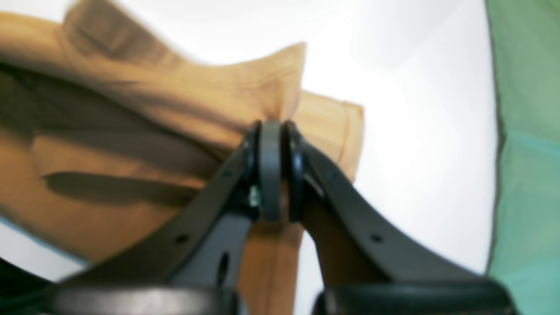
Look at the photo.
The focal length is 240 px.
Relative to the camera, the spot at (456, 67) sits at a depth of 27.3 centimeters.
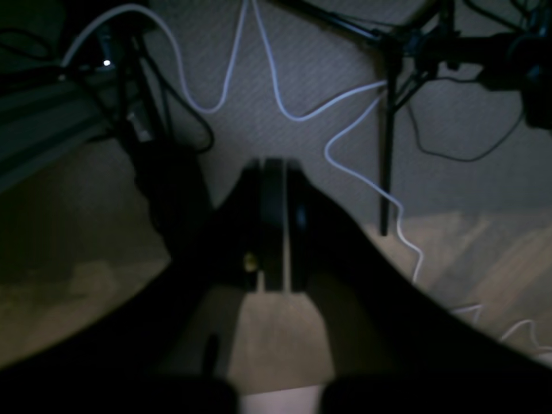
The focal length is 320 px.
Relative to the camera, the spot at (356, 126) sits at a depth of 66.2 centimeters.
